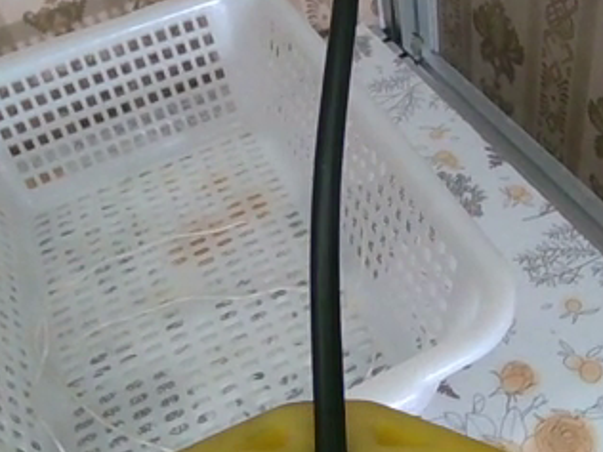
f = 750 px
### Give the depth of the surface at (250, 65) relative to the camera.
21.3 inches

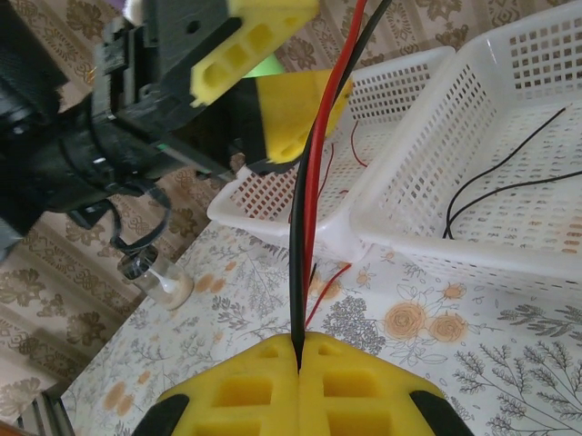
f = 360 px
### Give the depth of the surface at (398, 41) relative to the camera.
22.5 inches

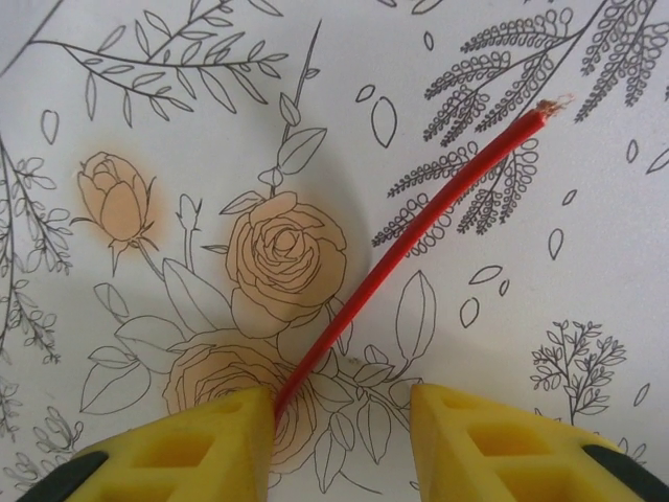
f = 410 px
### Give the depth of the surface at (241, 251) relative to the camera.
3.5 inches

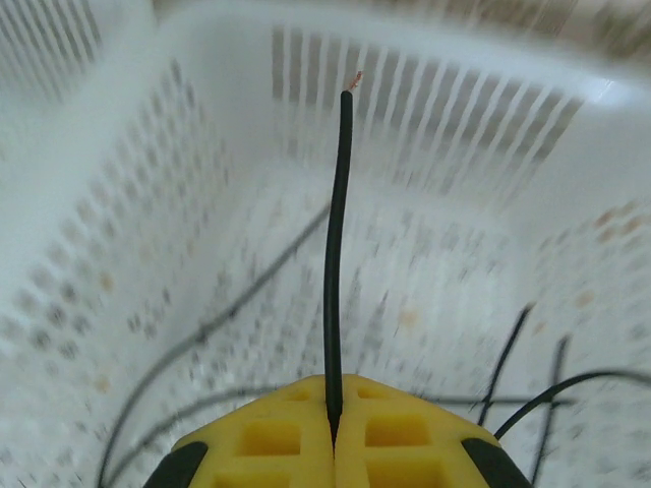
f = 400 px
### Give the depth of the surface at (563, 88) relative to the camera.
7.5 inches

